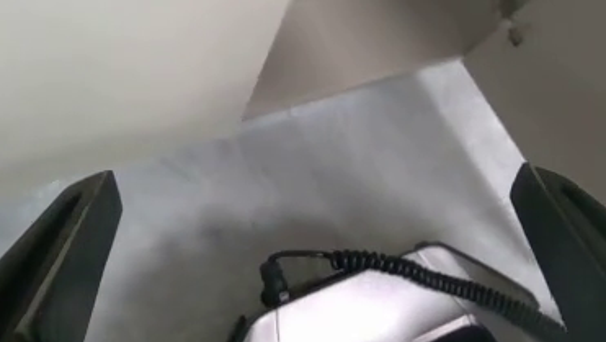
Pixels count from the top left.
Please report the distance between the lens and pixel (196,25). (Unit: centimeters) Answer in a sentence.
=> The distance from the camera to pixel (196,25) is 42.1 cm.
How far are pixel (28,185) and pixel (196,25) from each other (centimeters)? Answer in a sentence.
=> The vector from pixel (28,185) to pixel (196,25) has a length of 34.0 cm.
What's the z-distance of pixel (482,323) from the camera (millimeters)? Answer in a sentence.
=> The estimated depth of pixel (482,323) from the camera is 597 mm.
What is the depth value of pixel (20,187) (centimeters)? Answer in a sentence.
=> Pixel (20,187) appears at a camera distance of 61.5 cm.
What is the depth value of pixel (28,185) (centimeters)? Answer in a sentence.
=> Pixel (28,185) lies at roughly 61.8 cm from the camera.
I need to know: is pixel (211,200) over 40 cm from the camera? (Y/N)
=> Y
